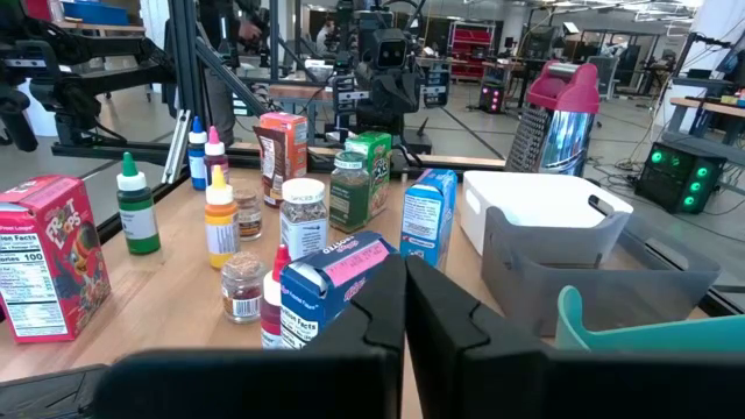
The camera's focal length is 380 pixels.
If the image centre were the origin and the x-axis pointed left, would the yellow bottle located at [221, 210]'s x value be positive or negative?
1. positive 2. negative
1. positive
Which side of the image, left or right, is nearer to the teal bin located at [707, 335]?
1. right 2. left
1. right
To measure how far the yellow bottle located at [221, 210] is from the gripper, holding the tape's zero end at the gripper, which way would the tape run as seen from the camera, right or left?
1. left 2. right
1. left
